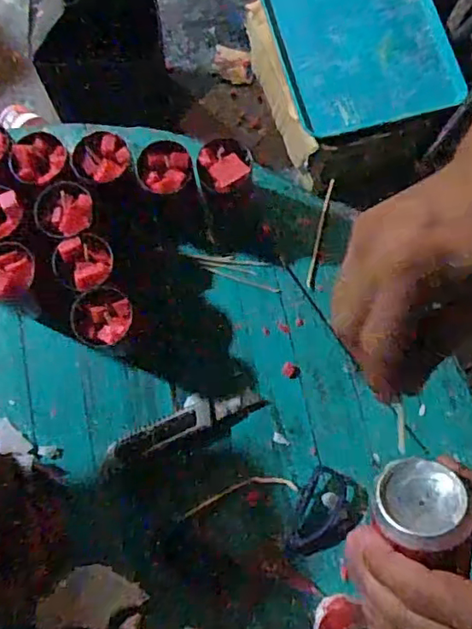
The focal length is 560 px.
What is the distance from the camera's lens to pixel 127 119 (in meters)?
1.492

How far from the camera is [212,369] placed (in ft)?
1.886

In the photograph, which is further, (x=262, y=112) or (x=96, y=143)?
(x=262, y=112)

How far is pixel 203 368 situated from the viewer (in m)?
0.574

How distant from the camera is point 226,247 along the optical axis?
600 millimetres

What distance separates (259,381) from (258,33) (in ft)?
3.090

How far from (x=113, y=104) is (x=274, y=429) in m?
1.170

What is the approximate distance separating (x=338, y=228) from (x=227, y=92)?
974mm

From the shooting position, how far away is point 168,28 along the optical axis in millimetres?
1436

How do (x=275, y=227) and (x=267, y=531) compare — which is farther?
(x=275, y=227)

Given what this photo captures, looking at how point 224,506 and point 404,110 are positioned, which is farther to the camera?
point 404,110

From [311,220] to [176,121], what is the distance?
0.980 m

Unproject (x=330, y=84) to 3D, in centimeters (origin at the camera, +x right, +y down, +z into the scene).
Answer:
(19.6, -47.6, 114.9)

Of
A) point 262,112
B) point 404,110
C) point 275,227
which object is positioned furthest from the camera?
point 262,112

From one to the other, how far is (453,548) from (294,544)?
0.295 m

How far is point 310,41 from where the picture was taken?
46.39 inches

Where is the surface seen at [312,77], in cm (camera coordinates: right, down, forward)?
(15.9, -49.2, 115.3)

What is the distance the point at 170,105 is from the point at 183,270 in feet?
3.411

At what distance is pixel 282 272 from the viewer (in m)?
0.599

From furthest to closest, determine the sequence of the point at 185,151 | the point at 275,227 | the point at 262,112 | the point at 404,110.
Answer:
the point at 262,112 > the point at 404,110 > the point at 275,227 > the point at 185,151

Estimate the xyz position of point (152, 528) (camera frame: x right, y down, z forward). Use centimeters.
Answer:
(-8.1, 20.6, 55.2)

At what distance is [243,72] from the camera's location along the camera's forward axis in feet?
4.746

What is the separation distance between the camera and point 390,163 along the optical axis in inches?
46.67
